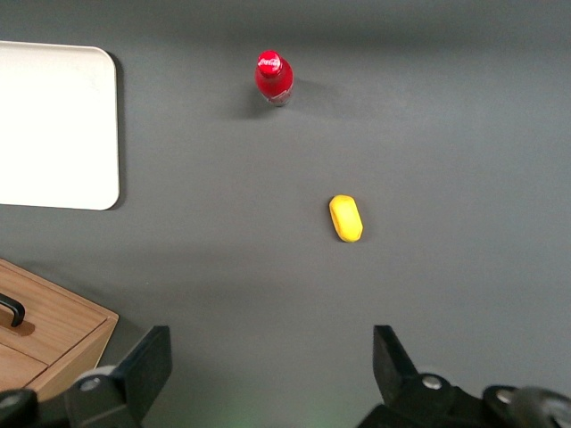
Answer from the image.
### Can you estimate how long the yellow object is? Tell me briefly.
I'd guess 0.079 m.

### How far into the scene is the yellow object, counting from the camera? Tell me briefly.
I'd say 0.561 m.

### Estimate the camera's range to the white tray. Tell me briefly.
0.584 m or so.

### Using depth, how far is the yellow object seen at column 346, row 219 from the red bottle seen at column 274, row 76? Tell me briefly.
Approximately 0.257 m.

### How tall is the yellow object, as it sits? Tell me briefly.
Its top is 0.046 m up.

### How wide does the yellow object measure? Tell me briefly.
Somewhere near 0.044 m.

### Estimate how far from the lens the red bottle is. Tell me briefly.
The camera is 0.405 m from the red bottle.

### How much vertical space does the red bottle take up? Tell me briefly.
It stands 0.182 m high.

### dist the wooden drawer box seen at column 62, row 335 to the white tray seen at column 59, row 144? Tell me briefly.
I get 0.318 m.

